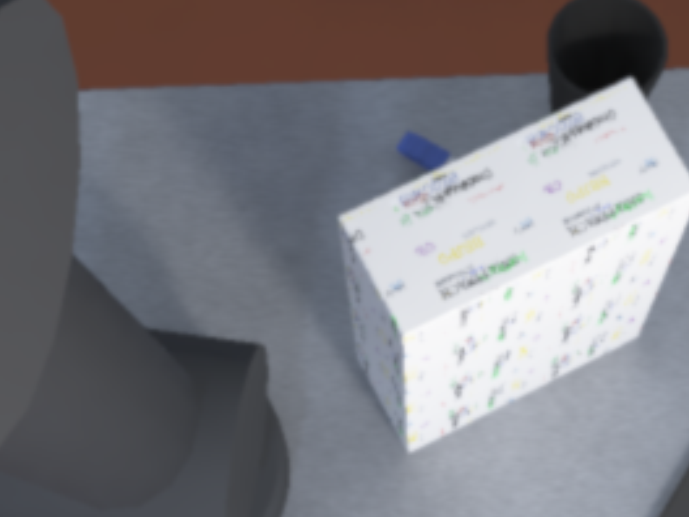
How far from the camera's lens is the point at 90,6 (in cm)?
204.8

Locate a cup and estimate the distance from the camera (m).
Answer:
[604, 48], 0.938 m

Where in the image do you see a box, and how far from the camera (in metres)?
[515,262], 0.709 metres

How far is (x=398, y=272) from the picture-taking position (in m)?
0.709

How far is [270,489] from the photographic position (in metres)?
0.872

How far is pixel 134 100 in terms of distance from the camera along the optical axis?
0.991 m

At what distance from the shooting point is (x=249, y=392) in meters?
0.791

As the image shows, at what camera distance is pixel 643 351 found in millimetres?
925
